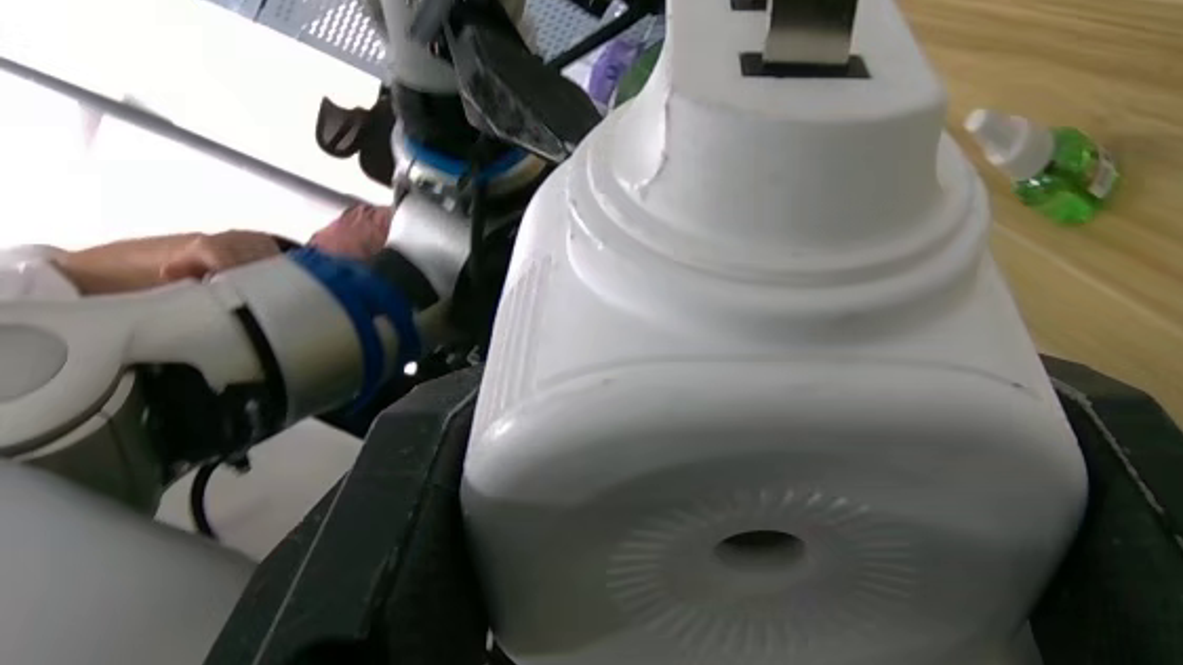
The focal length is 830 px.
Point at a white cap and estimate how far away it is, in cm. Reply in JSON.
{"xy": [1017, 146], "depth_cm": 41.9}
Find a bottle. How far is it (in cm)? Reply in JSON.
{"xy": [1064, 173], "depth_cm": 43.0}
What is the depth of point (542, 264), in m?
0.078
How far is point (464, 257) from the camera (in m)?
0.360
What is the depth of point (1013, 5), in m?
0.593
